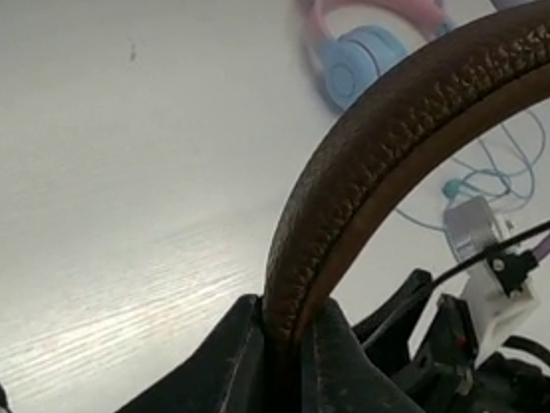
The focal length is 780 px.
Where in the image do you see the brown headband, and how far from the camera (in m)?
[509, 66], 0.117 m

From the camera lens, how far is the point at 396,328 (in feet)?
1.454

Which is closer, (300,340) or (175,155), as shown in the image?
(300,340)

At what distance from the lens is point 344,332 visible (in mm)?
119

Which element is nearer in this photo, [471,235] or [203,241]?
[471,235]

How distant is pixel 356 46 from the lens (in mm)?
716

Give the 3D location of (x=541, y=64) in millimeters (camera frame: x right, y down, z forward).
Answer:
(41, -22, 117)

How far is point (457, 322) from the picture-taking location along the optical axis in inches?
15.90

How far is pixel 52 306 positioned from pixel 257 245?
0.175 meters

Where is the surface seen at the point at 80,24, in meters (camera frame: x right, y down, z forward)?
(-0.174, -0.163, 0.712)

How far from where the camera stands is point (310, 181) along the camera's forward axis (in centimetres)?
12.6

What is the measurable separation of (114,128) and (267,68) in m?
0.170

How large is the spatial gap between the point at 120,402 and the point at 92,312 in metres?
0.071

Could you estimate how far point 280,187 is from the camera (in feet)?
2.296

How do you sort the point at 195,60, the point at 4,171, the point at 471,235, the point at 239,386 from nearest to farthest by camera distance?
the point at 239,386 → the point at 471,235 → the point at 4,171 → the point at 195,60

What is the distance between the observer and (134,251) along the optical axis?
2.047 feet

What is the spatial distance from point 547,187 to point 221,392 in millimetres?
773

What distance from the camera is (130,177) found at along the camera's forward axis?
655 millimetres
